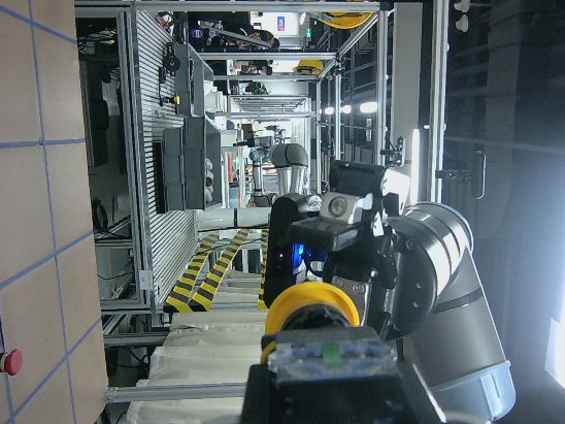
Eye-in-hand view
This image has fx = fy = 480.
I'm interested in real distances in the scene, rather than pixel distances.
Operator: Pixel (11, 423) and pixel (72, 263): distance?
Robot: About 15.4 inches.
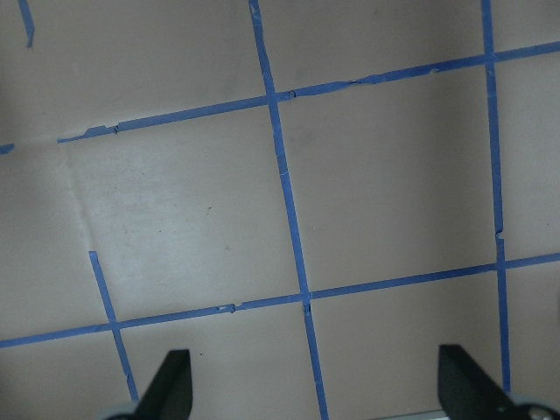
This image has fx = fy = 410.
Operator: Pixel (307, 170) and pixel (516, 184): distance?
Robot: About 9.5 inches.
